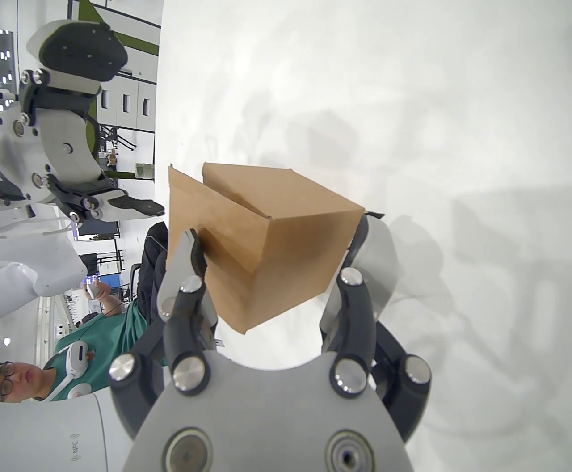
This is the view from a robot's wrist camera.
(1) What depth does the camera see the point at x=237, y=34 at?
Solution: 24.0 cm
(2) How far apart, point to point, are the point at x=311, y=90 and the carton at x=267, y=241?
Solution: 14.3 cm
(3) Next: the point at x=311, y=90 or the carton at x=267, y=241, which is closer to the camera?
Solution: the carton at x=267, y=241
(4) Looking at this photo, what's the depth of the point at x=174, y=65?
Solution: 40.7 cm
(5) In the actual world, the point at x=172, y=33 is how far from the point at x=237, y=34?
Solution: 27.3 cm
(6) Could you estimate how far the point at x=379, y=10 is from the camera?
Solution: 12.1 cm
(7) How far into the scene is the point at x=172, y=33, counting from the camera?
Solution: 40.1 cm
